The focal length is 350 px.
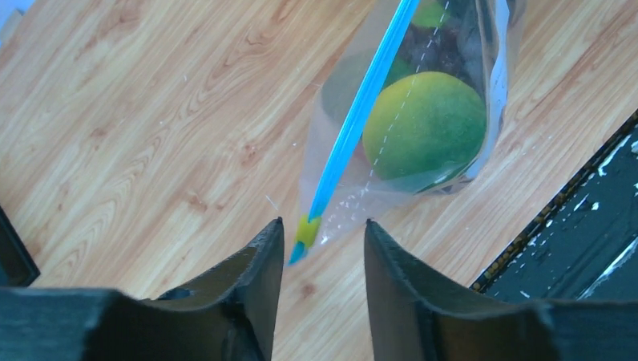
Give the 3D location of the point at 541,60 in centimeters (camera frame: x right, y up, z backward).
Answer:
(22.3, 12.0, -34.1)

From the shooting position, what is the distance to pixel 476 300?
7.3cm

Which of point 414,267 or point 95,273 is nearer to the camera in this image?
point 414,267

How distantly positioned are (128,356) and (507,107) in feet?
1.260

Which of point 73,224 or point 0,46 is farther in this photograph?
point 0,46

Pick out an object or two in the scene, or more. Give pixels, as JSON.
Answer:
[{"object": "round green fruit", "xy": [425, 127]}]

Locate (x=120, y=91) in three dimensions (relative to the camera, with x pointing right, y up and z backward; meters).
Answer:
(-0.265, 0.118, -0.469)

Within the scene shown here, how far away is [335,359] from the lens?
14.12 inches

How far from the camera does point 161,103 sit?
0.450 m

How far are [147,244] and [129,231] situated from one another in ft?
0.106

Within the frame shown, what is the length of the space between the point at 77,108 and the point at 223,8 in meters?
0.248

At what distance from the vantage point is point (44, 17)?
0.520 m

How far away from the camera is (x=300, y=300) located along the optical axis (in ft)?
1.232

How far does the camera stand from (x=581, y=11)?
1.103 feet

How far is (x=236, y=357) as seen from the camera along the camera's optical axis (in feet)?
0.226

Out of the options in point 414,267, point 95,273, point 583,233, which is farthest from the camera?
point 95,273

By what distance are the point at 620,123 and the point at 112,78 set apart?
1.944 ft

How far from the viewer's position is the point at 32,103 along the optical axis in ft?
1.664
